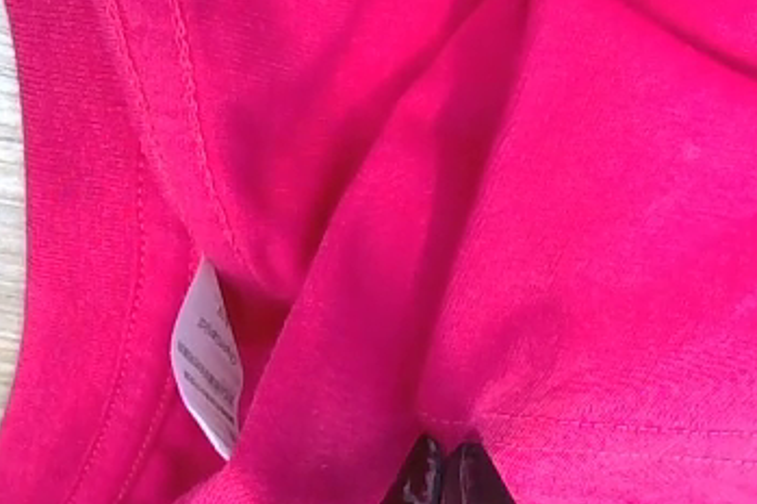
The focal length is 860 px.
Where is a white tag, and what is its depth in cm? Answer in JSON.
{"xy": [209, 370], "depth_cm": 13.4}
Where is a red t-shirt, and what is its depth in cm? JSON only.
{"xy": [706, 168], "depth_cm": 13.0}
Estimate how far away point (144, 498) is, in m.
0.173
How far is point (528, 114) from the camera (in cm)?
12.3
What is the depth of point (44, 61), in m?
0.122
